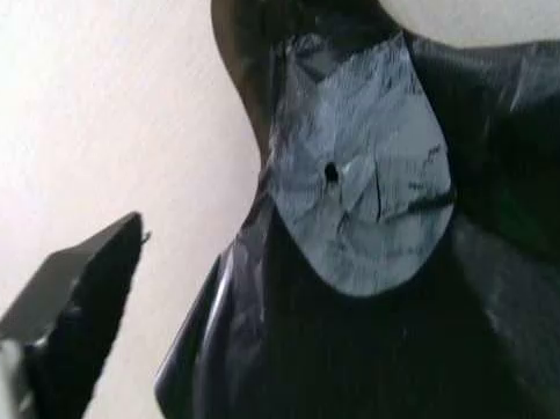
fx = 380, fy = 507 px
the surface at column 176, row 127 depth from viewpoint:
8 inches
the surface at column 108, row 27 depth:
8 inches
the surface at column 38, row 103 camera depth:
10 inches
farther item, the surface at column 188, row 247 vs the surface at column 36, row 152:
the surface at column 36, row 152
